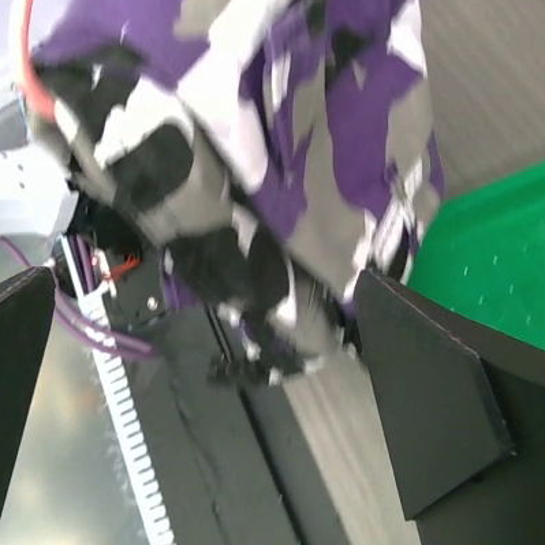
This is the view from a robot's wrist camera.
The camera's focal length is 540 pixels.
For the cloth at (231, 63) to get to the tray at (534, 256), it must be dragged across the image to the right.
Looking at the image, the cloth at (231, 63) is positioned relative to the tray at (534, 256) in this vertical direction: up.
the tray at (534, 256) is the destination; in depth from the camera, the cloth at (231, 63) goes farther
